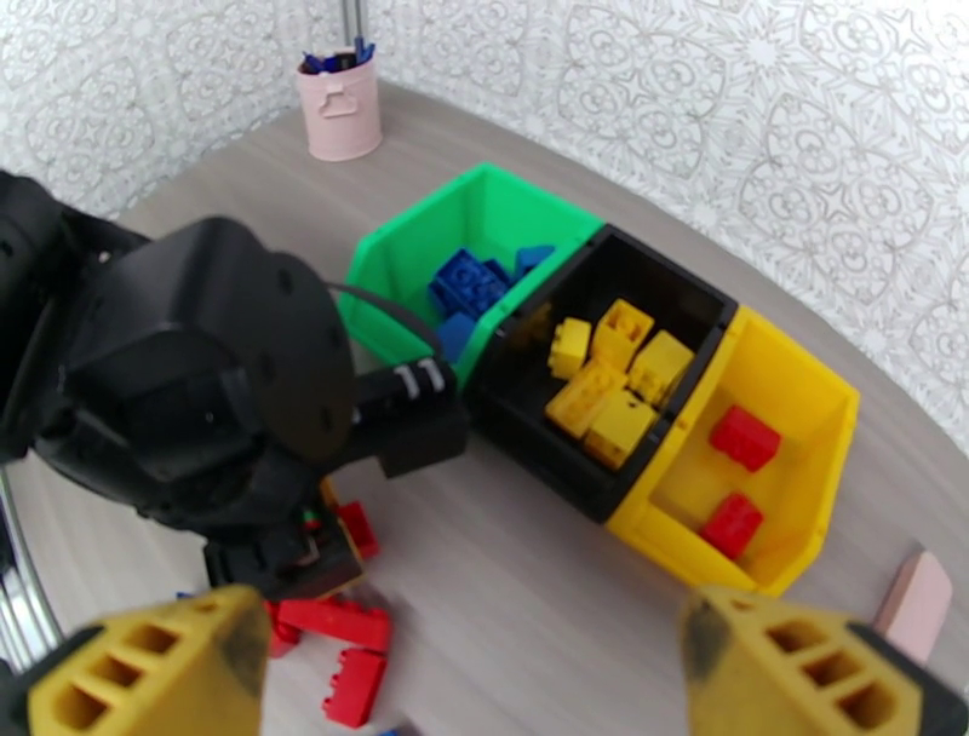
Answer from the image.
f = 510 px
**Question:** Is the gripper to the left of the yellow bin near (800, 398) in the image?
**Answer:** Yes

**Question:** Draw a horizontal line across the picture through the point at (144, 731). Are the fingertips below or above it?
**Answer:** Above

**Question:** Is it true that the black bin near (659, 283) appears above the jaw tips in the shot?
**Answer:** Yes

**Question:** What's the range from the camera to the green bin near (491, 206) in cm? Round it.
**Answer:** 43

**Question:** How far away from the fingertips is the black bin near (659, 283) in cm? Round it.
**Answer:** 32

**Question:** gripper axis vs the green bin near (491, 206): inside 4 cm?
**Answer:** Yes

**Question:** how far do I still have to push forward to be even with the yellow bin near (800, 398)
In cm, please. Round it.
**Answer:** 22

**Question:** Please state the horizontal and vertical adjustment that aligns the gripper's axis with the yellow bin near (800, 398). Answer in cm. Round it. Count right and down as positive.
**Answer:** 24, 8

